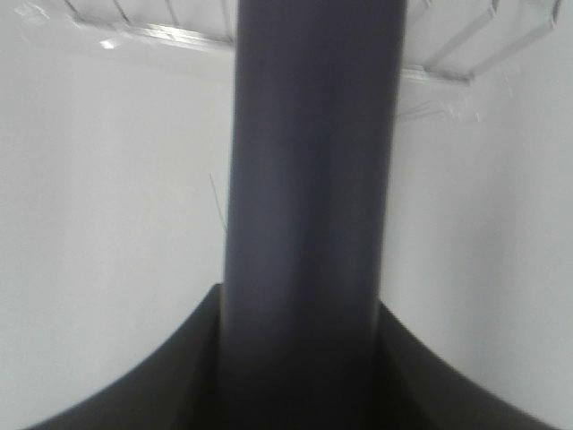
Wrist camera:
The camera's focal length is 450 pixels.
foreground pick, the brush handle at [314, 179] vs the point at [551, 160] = The brush handle at [314, 179]
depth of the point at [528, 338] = 352 millimetres
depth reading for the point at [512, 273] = 352 millimetres
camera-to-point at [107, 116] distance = 336 millimetres
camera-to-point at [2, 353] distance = 329 millimetres
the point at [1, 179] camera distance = 330 millimetres
